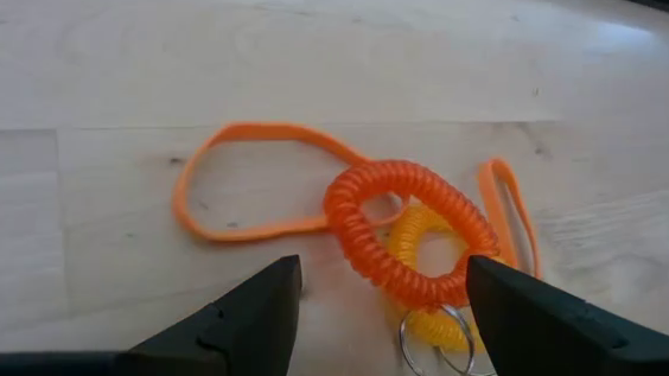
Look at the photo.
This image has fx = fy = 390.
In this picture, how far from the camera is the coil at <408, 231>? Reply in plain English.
The depth of the coil at <408, 231> is 12.8 cm.
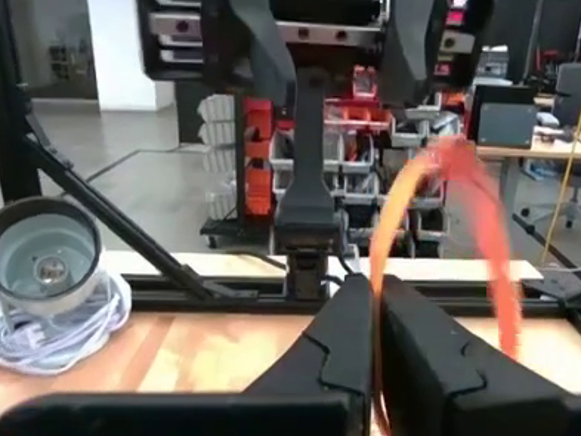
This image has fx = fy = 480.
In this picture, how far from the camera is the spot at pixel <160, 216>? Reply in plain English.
The depth of the spot at pixel <160, 216> is 315.8 cm.
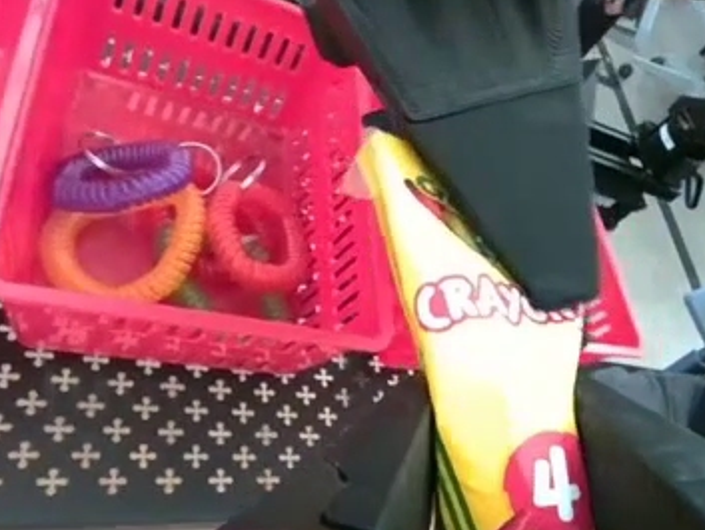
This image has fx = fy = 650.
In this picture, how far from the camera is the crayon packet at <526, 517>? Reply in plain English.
The depth of the crayon packet at <526, 517> is 8.5 cm.
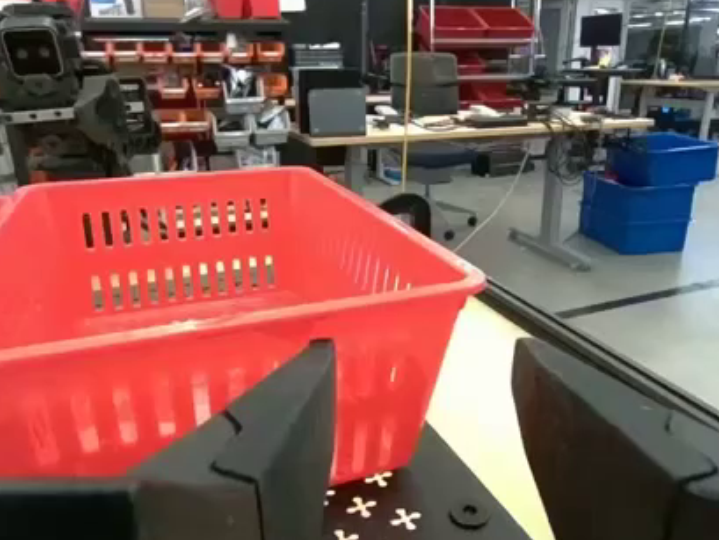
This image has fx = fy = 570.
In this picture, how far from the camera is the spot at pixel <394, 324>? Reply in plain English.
The depth of the spot at pixel <394, 324> is 14.1 cm.
